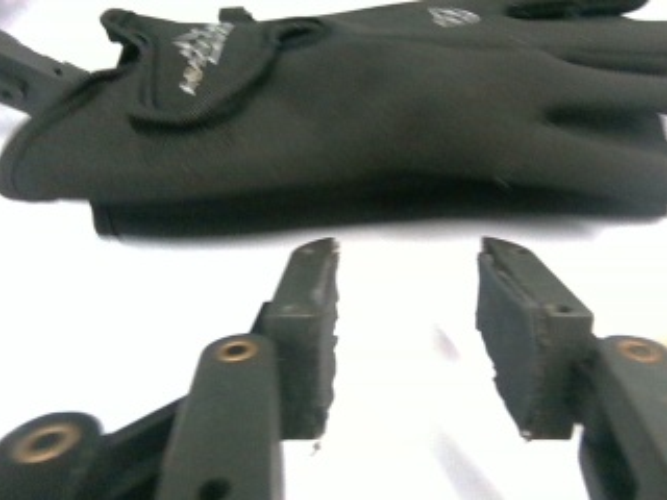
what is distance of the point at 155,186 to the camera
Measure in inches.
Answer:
5.6in
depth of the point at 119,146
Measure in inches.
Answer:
5.7in
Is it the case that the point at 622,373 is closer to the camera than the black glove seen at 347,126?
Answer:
Yes
